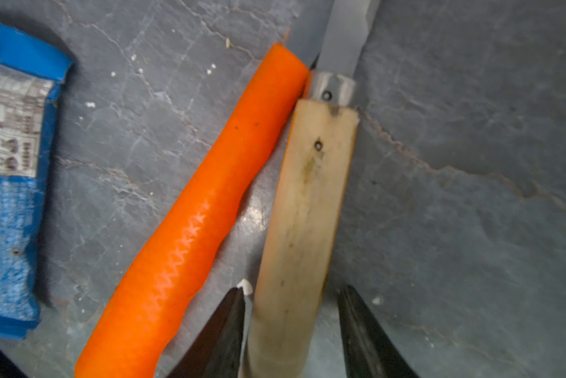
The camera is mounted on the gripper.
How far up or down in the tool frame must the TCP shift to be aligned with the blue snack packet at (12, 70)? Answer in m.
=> Up: 0.076 m
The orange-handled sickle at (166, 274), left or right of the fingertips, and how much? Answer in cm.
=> Left: 4.6 cm
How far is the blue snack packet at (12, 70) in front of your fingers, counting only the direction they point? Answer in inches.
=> 1.4 in
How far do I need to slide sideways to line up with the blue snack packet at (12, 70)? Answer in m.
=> Left: 0.110 m
